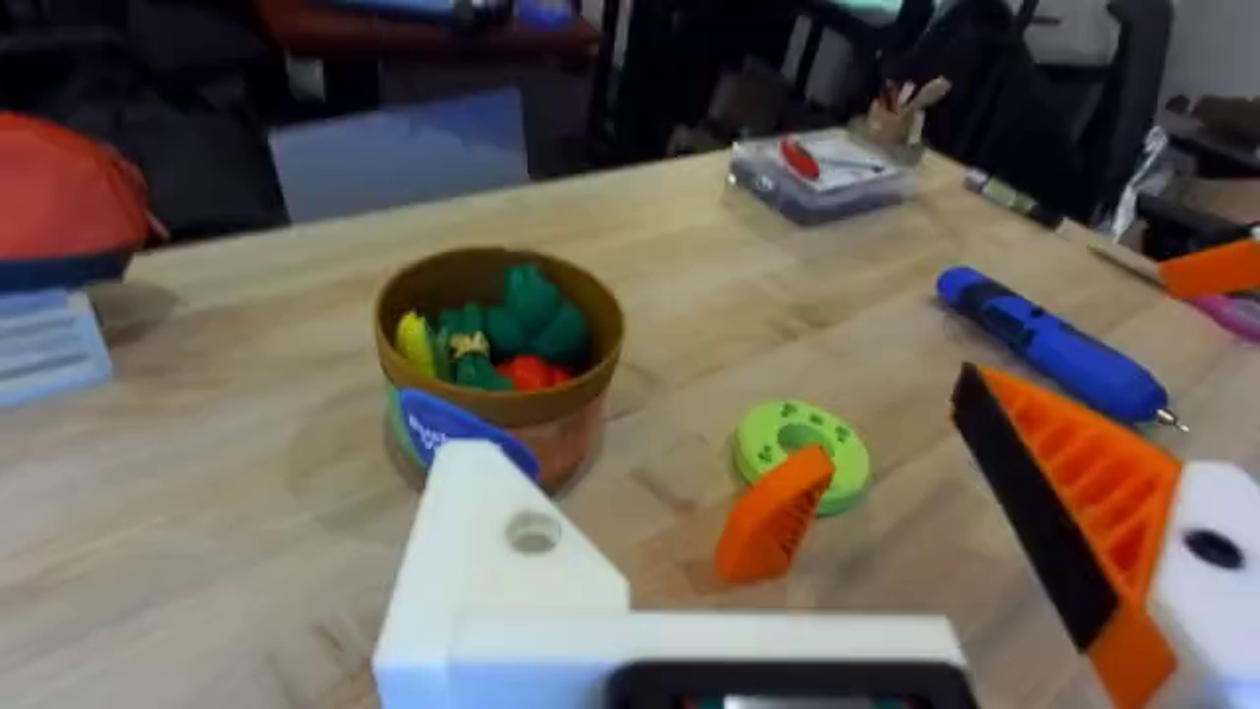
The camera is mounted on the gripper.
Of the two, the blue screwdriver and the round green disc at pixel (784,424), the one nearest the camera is the round green disc.
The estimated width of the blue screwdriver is 43 millimeters.
